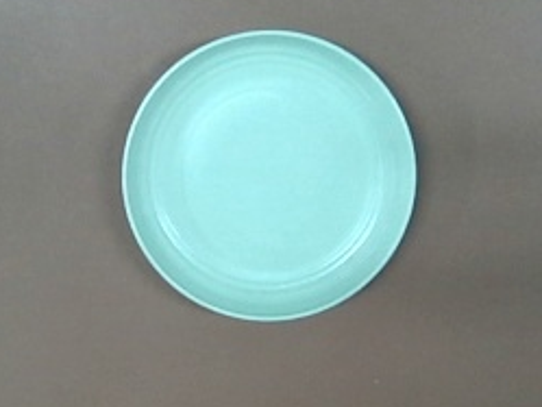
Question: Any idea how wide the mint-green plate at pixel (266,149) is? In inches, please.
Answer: 7.8

